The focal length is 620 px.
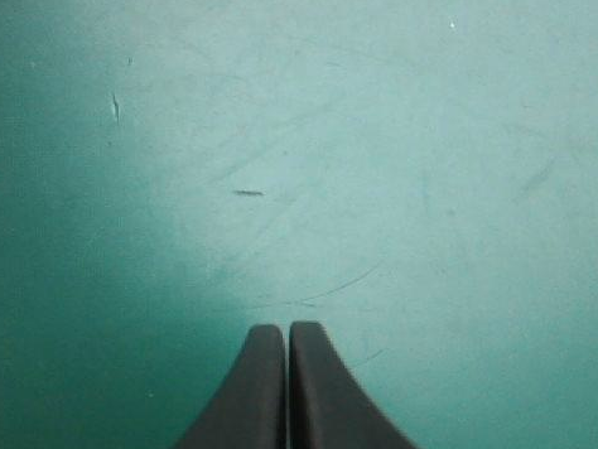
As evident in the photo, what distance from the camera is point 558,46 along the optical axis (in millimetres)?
219

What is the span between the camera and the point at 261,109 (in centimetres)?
20.0

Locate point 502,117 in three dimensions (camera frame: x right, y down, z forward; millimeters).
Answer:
(69, -36, 213)

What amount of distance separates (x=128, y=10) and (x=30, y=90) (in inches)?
1.55

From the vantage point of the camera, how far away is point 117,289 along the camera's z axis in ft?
0.616

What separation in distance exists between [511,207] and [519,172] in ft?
0.041

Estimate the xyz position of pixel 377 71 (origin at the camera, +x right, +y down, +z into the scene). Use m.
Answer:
(0.026, -0.051, 0.208)

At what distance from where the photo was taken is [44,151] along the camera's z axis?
18.8 cm

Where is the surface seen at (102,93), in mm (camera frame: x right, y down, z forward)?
(-61, -41, 193)

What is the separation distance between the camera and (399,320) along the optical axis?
0.201m

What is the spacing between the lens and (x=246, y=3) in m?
0.203

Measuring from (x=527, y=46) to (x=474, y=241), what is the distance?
2.80 inches

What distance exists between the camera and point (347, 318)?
0.198 meters

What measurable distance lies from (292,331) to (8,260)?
0.111 m

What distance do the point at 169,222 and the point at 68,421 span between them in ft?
0.212

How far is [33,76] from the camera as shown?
0.190 m

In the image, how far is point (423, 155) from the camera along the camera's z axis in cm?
20.8

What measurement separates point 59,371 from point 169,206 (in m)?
0.058
